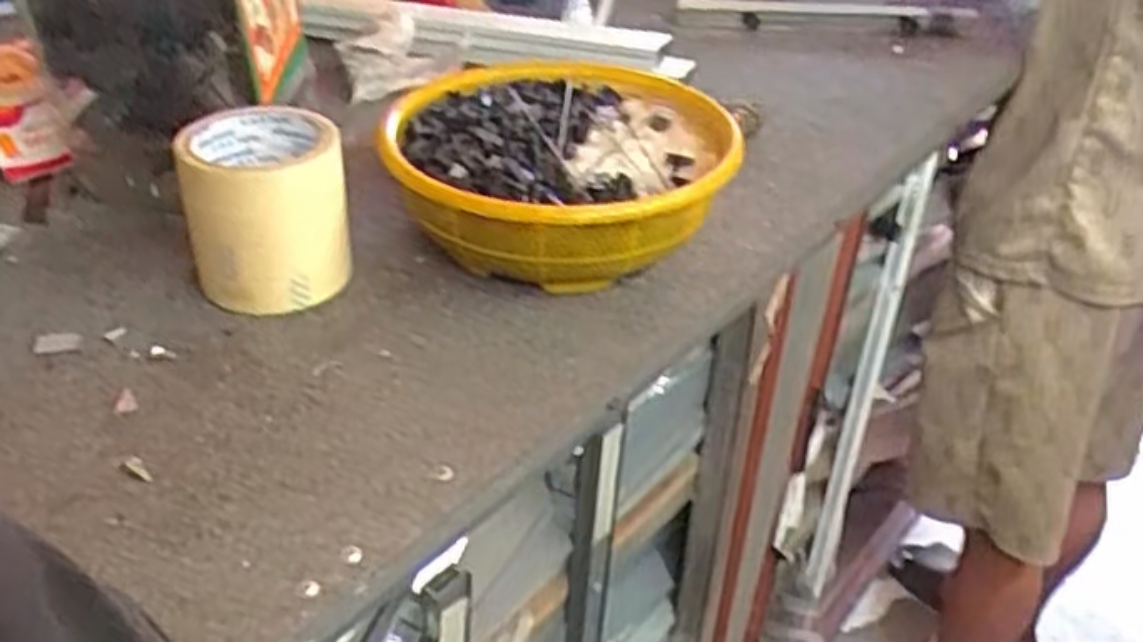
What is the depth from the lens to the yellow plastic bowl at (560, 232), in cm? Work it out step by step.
Edges: (376, 151), (746, 151)
Actual size across the line of sight ≈ 24.9 cm
Apparent size = 746 - 376 = 370 px
Focal length ≈ 1020 px
Distance from the camera = focal length × actual size / apparent size = 1020 × 24.9 / 370 = 68.6 cm
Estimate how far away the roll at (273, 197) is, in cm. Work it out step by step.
Edges: (261, 106), (261, 315)
Actual size across the line of sight ≈ 12.7 cm
Apparent size = 315 - 106 = 209 px
Distance from the camera = focal length × actual size / apparent size = 1020 × 12.7 / 209 = 62.0 cm
